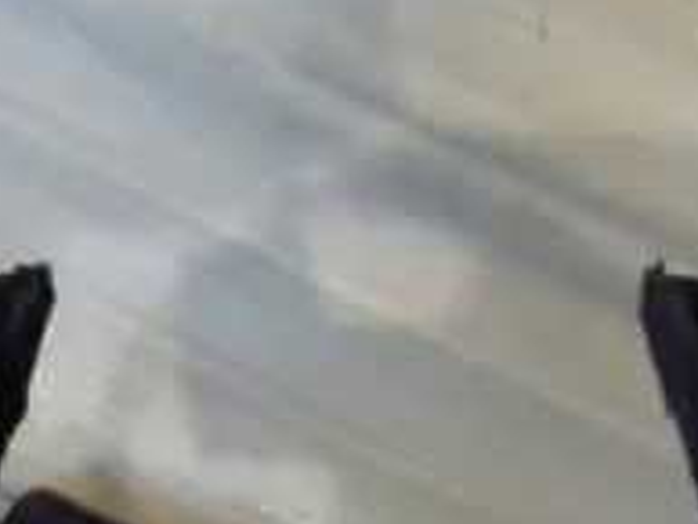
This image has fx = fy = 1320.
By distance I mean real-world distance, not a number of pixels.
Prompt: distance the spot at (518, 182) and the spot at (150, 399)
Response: about 13.6 cm

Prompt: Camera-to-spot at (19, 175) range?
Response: about 41.4 cm

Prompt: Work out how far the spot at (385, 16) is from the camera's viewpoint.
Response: about 40.8 cm

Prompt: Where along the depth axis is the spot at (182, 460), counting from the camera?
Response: about 42.6 cm

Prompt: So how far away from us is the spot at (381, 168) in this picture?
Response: about 41.4 cm

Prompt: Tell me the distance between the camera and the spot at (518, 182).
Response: about 41.4 cm

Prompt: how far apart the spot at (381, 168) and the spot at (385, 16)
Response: about 4.7 cm

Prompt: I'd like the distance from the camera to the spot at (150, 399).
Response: about 42.4 cm

